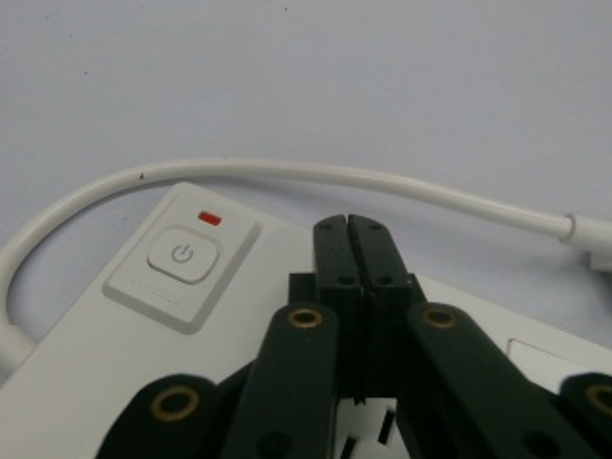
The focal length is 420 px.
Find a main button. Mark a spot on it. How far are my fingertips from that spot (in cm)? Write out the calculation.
Where the fingertips would meet: pixel (339, 257), depth ~ 11.4 cm
Main button: pixel (184, 253), depth ~ 11.3 cm
Ahead = object depth - fingertip depth = 11.3 - 11.4 = -0.1 cm
Right of the fingertips ~ -4.2 cm
Down from the fingertips ~ -0.1 cm
Distance = sqrt(ahead**2 + right**2 + down**2) = sqrt((-0.1)**2 + (-4.2)**2 + (-0.1)**2) = 4.2 cm
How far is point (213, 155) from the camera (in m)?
0.173
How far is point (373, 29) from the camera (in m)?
0.236
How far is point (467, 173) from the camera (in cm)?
17.6
